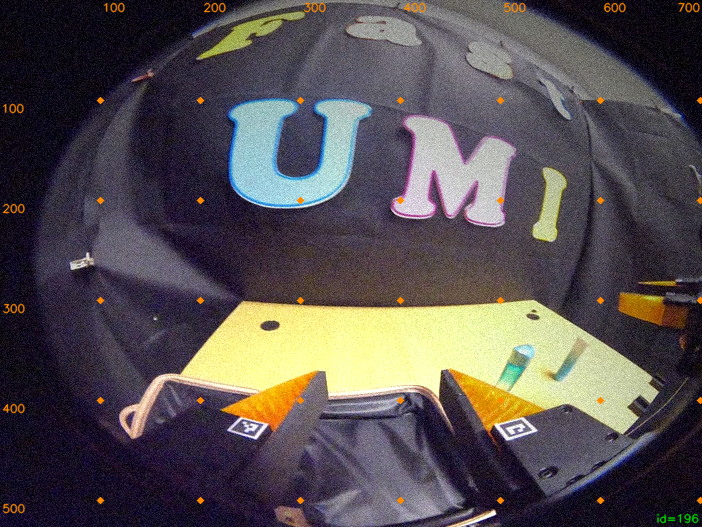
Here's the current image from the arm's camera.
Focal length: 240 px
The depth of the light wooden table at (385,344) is 53 centimeters.
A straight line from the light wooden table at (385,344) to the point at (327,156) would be 52 centimeters long.
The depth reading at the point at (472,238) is 62 centimeters.
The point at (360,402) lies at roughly 30 centimeters from the camera.
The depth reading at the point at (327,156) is 50 centimeters.
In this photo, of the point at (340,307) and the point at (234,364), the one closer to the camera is the point at (234,364).
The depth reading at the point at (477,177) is 55 centimeters.
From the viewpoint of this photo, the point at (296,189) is 52 centimeters away.
